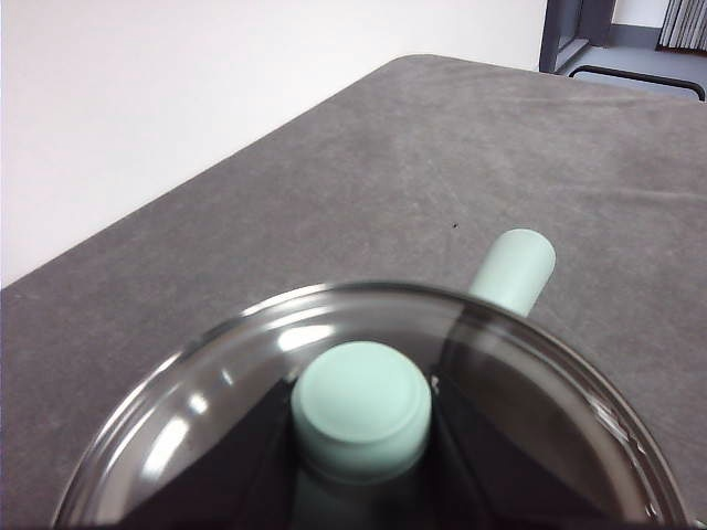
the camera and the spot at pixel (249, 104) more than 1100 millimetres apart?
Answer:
no
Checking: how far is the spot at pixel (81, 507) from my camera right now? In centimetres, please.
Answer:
13.7 centimetres
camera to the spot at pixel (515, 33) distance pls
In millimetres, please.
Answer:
1126 millimetres
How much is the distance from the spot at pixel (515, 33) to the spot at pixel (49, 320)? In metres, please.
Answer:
1.091 metres
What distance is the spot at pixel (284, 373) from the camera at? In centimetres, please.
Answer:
17.7 centimetres
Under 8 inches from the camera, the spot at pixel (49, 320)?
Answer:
no
